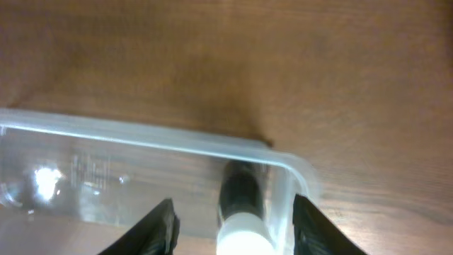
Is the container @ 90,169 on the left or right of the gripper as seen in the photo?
left
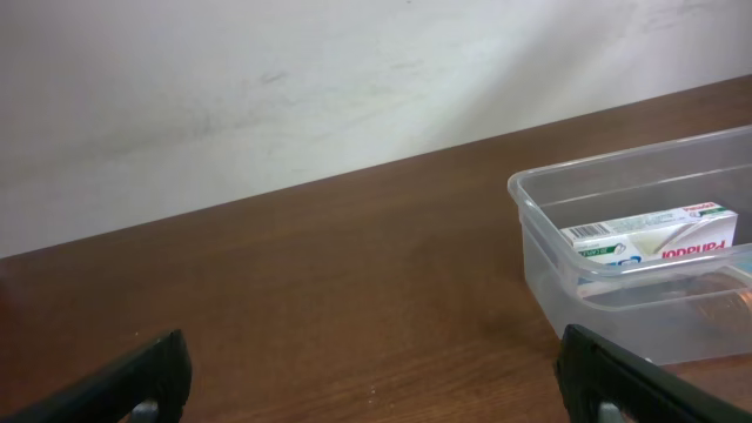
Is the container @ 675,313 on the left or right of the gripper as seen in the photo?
right
